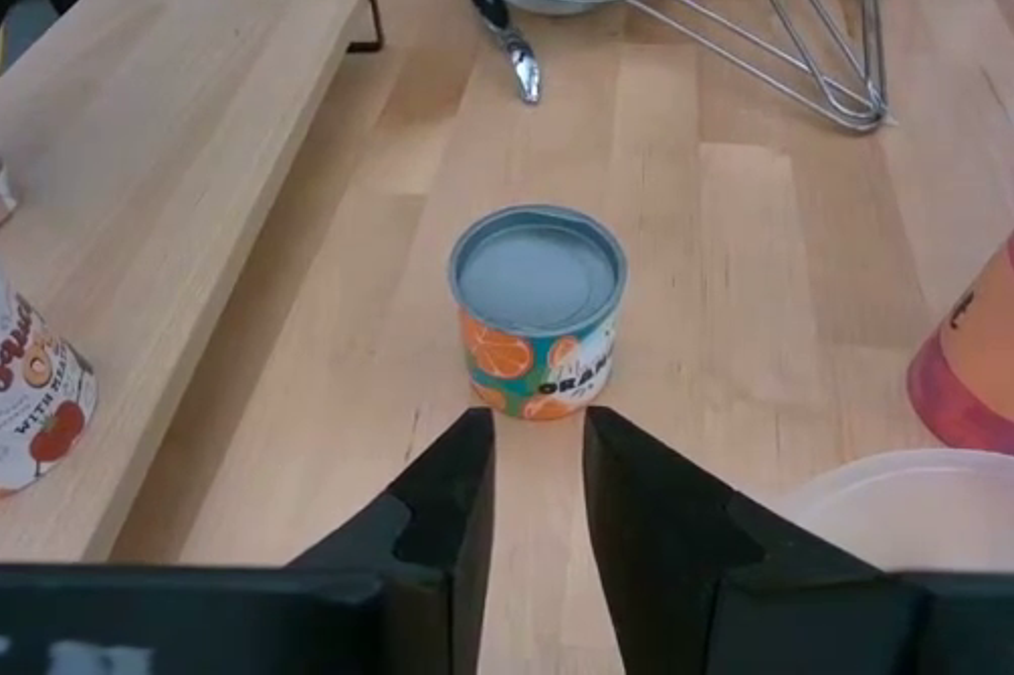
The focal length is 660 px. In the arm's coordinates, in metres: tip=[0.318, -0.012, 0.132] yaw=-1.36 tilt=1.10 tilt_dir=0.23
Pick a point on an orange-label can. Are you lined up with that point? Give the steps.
Orange-label can: pixel (538, 312)
Where the gripper would land if lowered vertically: (525, 665)
Error right in the image ≈ 0.009 m
Error up in the image ≈ 0.100 m
Image right, in the arm's axes = (cos(yaw), sin(yaw)) = (cos(-1.36), sin(-1.36)) = (0.209, -0.978)
Image up, in the arm's axes = (-sin(yaw), cos(yaw)) = (0.978, 0.209)
Move = error right × image right + error up × image up = 0.009 × (0.209, -0.978) + 0.100 × (0.978, 0.209) = (0.100, 0.012) m
New position = tip + move = (0.318, -0.012) + (0.100, 0.012) = (0.418, 0.000) m
Distance to move = √(0.100² + 0.012²) = 0.101 m
Lined up (within 0.02 m)? 0.101 ≥ 0.02, so no
